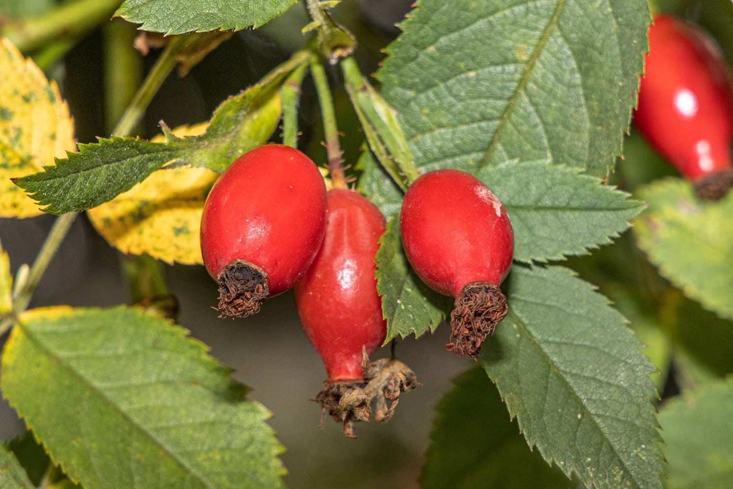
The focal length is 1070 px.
Looking through the camera, the ripe red fruit @ (x=344, y=288) is about 103 millimetres away.
Physically, the green stem @ (x=329, y=124) is about 14 millimetres in length.
The physical length of the ripe red fruit @ (x=344, y=288) comes to roughly 18 millimetres.
